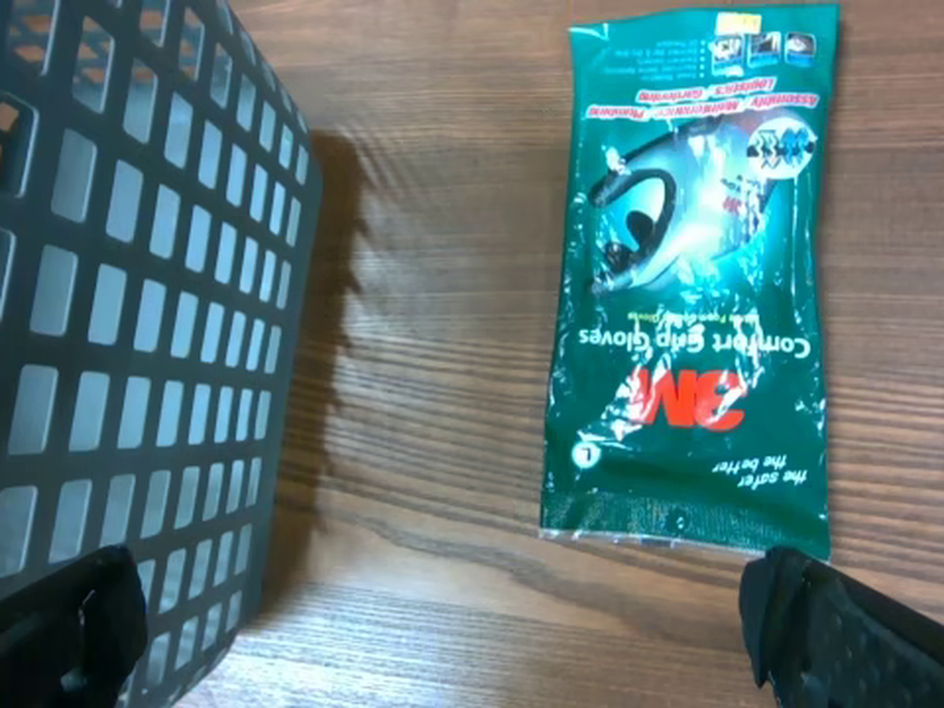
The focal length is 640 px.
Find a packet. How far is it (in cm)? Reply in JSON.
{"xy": [689, 386], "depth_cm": 33.2}
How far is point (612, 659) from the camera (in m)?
0.34
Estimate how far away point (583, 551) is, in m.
0.35
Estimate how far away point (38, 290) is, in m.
0.18
